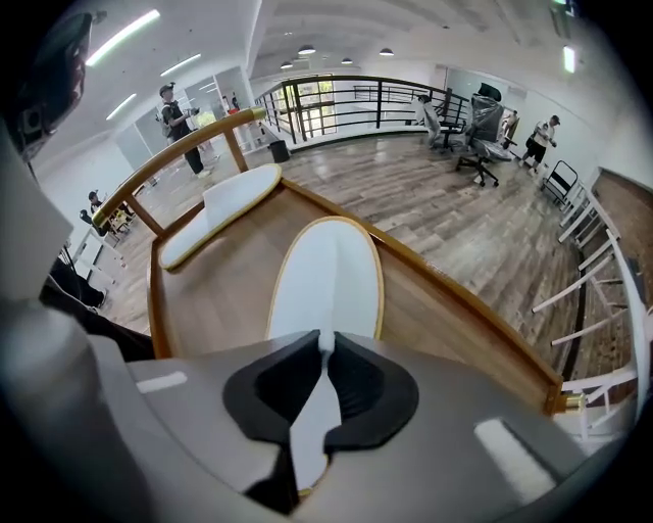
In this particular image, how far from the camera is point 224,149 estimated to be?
2.943 meters

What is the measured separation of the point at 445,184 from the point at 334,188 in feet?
3.972

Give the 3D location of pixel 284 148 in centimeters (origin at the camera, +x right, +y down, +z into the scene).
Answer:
(-55.9, -142.2, 177.3)

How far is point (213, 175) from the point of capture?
6.773 feet

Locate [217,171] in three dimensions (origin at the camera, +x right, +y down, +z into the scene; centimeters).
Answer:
(-187.7, -146.2, 214.5)

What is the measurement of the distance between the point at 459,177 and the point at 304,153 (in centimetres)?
207.4

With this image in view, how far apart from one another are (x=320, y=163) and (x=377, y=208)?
1.023m

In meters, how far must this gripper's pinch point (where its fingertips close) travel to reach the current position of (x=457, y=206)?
1.662

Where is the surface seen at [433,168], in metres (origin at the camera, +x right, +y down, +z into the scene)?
(1.316, -1.077, 1.521)

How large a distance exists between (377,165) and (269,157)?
159.0 cm

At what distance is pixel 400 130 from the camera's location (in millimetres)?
2283

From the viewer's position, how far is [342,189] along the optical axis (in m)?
1.358

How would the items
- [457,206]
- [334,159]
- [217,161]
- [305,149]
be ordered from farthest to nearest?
1. [217,161]
2. [305,149]
3. [334,159]
4. [457,206]

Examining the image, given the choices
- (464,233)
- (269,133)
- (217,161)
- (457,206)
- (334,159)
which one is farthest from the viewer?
(269,133)

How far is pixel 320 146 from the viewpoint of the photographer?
207.0cm

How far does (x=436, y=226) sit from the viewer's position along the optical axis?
1024mm

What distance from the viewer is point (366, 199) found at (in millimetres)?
1246

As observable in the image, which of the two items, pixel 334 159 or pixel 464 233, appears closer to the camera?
pixel 464 233

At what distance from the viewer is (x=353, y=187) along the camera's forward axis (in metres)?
1.366

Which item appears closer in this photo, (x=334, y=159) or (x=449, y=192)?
(x=449, y=192)

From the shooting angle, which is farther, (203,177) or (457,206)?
(203,177)

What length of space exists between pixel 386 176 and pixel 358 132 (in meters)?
1.470

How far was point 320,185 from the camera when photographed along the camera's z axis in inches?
56.33

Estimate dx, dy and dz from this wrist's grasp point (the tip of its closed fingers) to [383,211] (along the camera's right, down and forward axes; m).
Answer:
(0.456, -0.397, 1.043)

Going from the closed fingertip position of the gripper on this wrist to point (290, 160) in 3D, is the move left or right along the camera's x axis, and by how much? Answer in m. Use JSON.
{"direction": "left", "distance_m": 0.480}

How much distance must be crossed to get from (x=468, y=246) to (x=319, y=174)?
154.4 centimetres
